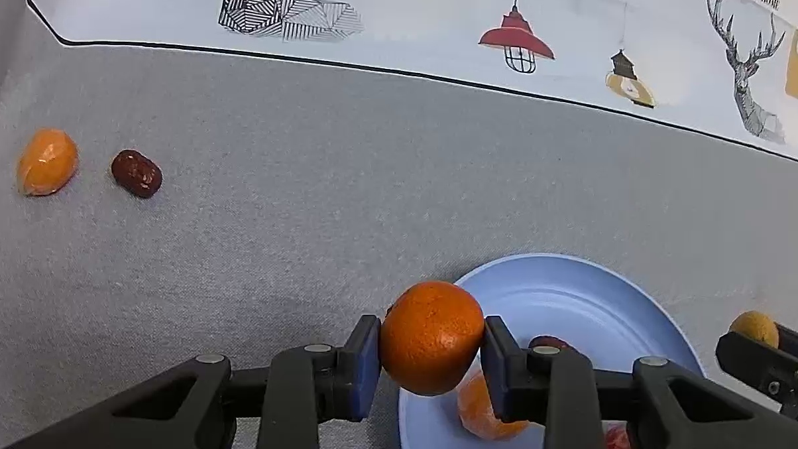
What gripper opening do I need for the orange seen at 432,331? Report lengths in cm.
2.8
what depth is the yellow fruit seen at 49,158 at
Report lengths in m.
0.215
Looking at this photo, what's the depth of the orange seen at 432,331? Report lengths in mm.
134
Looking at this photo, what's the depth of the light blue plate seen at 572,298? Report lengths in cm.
29.6
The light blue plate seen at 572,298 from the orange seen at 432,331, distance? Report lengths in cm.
18.5
